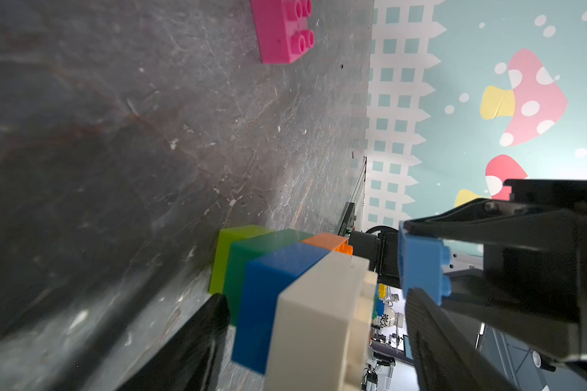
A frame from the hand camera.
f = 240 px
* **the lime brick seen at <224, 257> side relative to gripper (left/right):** left
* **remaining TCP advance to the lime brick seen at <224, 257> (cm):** 2.9
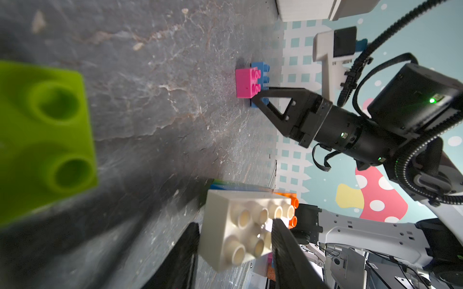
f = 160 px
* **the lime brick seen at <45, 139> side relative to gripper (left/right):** left
